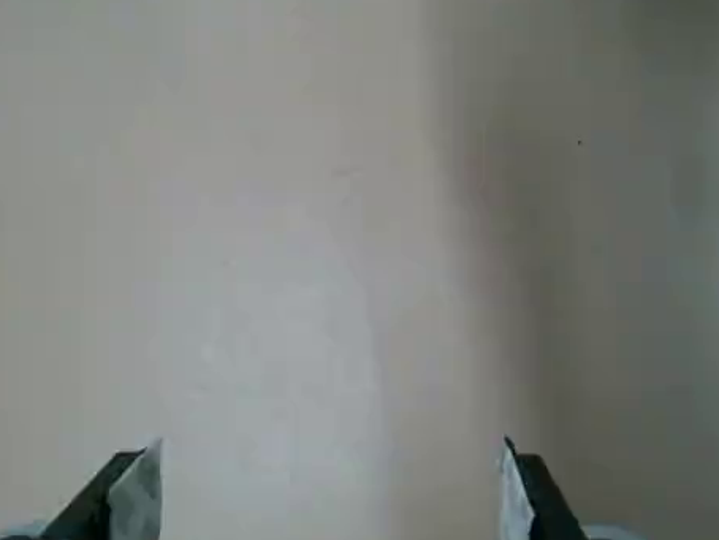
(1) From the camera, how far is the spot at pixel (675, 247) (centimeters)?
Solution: 48.4 cm
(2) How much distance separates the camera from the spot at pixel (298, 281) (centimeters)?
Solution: 51.0 cm
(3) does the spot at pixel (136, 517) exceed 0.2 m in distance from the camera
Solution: No
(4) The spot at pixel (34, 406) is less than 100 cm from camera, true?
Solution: Yes
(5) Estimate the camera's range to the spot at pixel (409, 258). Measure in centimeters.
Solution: 50.1 cm
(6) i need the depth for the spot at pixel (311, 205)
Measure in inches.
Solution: 19.7 in
